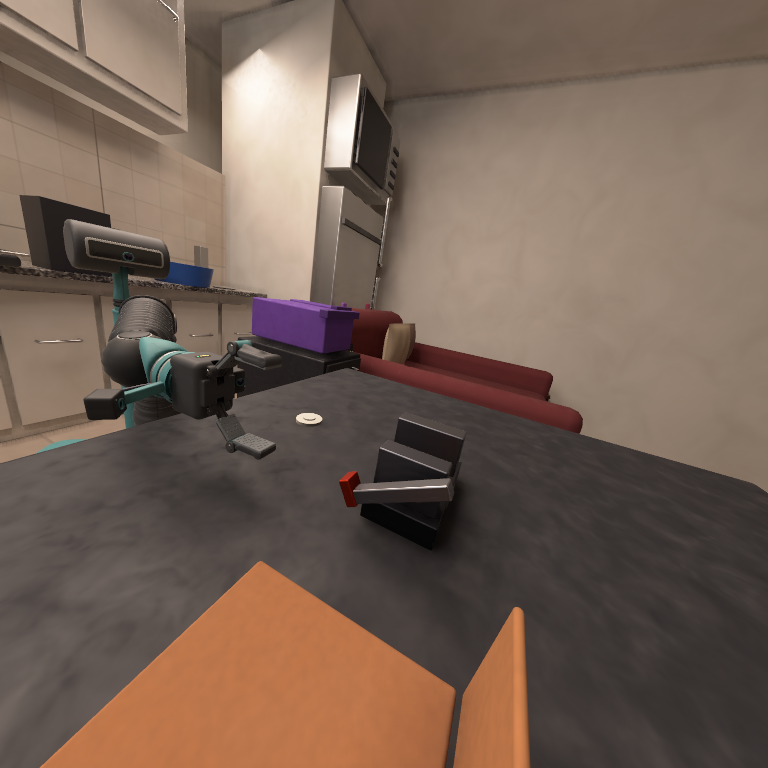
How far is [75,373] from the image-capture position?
1.653 metres

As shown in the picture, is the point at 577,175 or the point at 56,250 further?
the point at 577,175

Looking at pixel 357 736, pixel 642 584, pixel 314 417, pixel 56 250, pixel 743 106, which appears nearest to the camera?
pixel 357 736

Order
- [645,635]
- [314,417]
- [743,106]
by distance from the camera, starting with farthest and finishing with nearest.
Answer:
[743,106], [314,417], [645,635]

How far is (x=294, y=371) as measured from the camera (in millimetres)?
1439

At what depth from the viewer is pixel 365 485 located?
0.996 feet

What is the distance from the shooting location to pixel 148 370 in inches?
13.35

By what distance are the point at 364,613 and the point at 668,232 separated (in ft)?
10.964

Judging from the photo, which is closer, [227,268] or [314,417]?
[314,417]

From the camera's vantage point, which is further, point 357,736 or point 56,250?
point 56,250

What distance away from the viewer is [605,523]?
15.57 inches

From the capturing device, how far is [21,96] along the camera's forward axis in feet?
5.025

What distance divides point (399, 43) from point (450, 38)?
0.408m

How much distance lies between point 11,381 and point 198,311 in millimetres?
1049

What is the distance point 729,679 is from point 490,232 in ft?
10.285

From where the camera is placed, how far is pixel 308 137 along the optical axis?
2.176 metres

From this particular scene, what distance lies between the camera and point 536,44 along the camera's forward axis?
80.31 inches

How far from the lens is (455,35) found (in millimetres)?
2076

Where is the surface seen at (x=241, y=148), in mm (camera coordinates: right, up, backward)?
(-1255, 2074, -2451)

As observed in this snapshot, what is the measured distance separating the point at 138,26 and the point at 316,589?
2986mm

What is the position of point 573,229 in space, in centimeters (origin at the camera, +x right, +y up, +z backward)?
(167.7, 136.8, -246.4)

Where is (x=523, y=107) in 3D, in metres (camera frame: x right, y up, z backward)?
(1.223, 2.424, -2.440)
